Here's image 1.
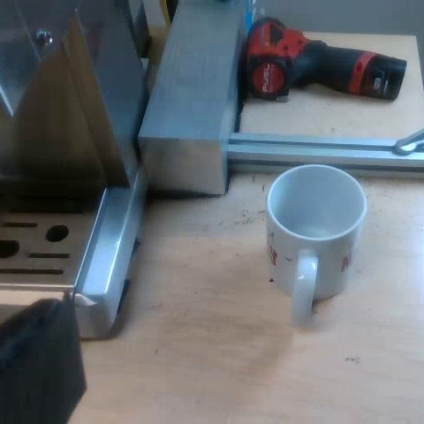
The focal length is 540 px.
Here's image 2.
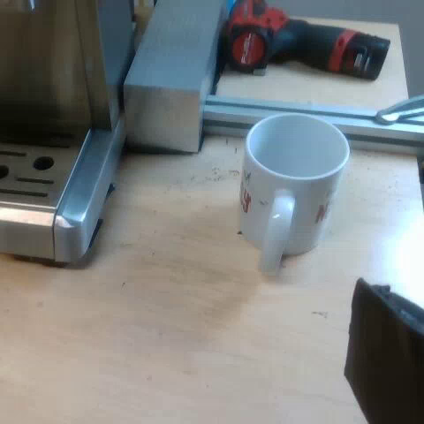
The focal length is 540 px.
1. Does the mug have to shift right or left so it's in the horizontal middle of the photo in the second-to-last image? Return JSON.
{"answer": "left"}
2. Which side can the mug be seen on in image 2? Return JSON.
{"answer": "right"}
